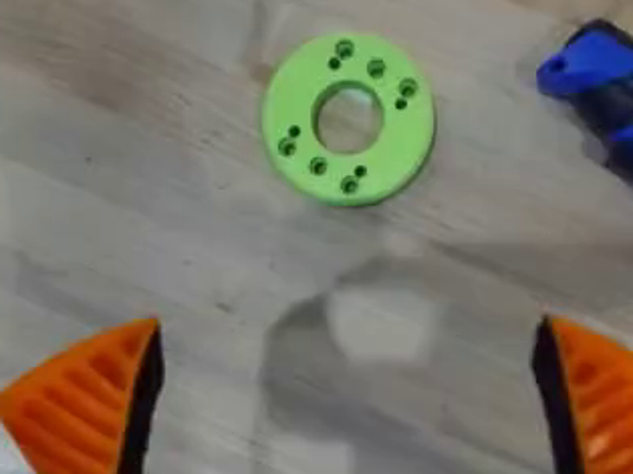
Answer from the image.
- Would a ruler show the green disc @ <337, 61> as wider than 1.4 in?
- yep
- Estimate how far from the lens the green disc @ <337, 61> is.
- 0.381 m
